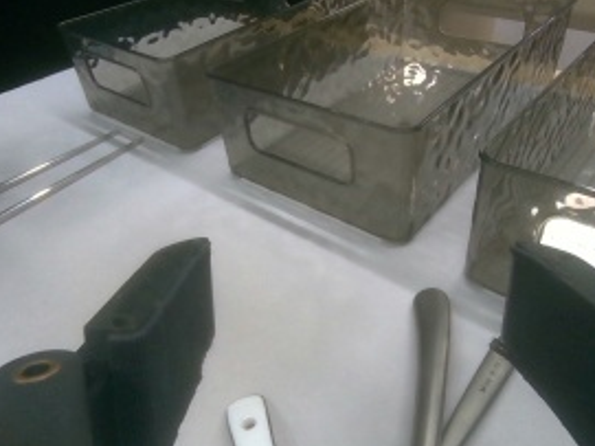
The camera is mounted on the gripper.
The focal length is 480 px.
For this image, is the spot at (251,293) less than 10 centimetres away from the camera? No.
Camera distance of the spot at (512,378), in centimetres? About 20.7 centimetres.
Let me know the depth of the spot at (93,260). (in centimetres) About 29.9 centimetres.
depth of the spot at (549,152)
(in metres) About 0.307 metres.
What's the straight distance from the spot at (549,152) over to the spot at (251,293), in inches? About 8.4 inches.
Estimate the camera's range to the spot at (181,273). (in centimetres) About 8.5 centimetres.
